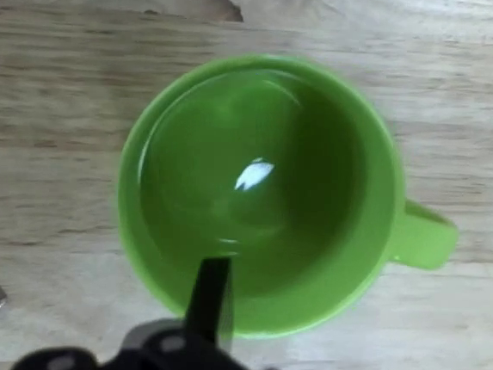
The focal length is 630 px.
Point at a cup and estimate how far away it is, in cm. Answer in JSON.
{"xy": [266, 195], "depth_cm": 27.3}
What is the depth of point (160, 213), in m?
0.239
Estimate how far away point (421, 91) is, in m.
0.283
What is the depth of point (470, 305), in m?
0.310
